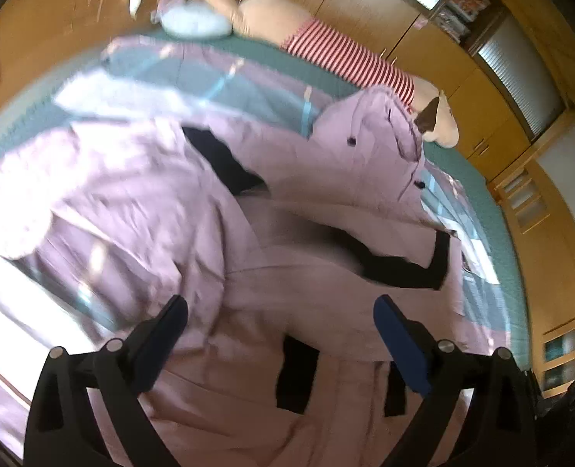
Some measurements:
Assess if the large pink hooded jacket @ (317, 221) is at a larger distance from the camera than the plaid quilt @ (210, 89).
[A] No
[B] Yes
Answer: A
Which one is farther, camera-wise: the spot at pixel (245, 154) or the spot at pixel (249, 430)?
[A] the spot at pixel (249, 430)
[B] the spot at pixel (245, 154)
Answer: B
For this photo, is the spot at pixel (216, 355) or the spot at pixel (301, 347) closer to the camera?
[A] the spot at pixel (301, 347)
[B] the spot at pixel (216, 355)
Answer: B
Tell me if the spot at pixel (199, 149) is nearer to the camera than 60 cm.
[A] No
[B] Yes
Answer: B
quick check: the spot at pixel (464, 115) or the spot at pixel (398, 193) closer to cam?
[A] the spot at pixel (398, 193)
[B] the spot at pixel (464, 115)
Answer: A
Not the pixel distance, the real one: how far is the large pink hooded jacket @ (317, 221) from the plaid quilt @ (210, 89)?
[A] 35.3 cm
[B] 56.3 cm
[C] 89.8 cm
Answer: A
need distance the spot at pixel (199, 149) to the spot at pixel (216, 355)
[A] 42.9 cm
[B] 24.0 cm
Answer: B
